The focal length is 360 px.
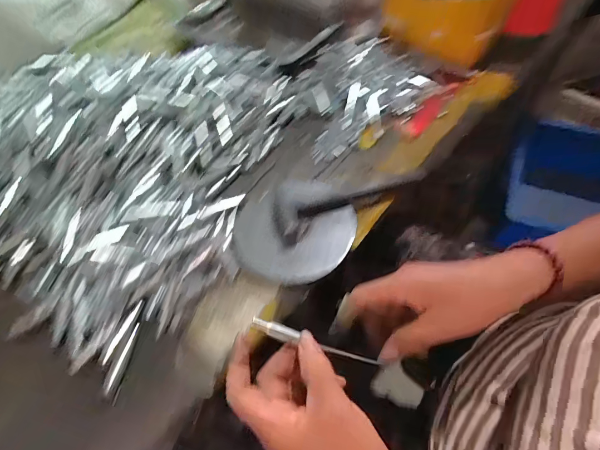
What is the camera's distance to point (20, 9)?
636 mm

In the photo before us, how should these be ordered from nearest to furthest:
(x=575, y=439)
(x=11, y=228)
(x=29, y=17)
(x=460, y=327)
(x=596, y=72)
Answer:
(x=575, y=439)
(x=460, y=327)
(x=11, y=228)
(x=29, y=17)
(x=596, y=72)

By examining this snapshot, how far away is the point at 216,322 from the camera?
0.345 m

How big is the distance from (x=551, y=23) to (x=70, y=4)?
871 millimetres

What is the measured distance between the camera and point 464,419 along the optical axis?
1.180 ft

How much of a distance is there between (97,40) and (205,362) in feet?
1.988

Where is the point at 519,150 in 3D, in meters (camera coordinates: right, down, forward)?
(0.586, -0.200, 0.973)

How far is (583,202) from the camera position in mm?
1016

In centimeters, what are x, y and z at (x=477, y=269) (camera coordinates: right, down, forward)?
(14.9, 3.8, 30.6)

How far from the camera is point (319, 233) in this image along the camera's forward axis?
1.259 feet

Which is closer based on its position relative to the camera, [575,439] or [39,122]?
[575,439]

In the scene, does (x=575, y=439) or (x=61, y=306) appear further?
(x=61, y=306)

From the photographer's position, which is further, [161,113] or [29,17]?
[29,17]

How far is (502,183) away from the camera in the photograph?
3.421ft

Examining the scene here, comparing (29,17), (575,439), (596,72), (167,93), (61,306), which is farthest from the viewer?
(596,72)

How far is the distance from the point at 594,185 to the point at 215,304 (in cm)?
115.5

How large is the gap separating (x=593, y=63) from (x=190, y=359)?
1.486m

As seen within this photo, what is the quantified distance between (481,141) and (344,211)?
75.2cm

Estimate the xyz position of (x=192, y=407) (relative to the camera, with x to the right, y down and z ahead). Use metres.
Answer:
(-0.088, 0.151, 0.301)

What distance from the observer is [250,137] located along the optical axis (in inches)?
19.12

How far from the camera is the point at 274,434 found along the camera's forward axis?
25.5 centimetres

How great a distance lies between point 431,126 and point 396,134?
54 millimetres

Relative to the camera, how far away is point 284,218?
393 mm
